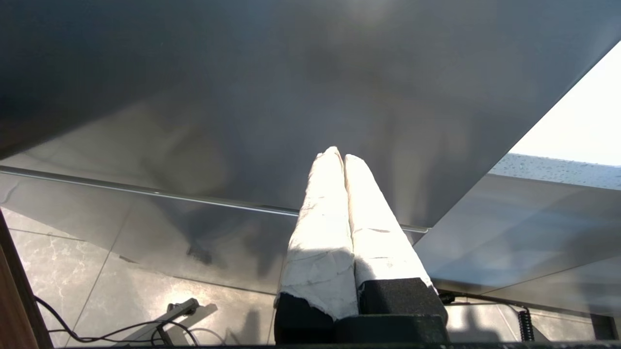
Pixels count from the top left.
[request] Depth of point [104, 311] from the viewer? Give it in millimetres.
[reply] From the viewpoint of this photo, point [104, 311] is 939 mm away.
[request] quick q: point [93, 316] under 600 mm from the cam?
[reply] No.
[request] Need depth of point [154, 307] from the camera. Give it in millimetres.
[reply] From the lens, point [154, 307] is about 945 mm away.
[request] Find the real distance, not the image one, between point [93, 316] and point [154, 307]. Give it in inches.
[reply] A string stretched from point [93, 316] to point [154, 307] would measure 7.1 in.
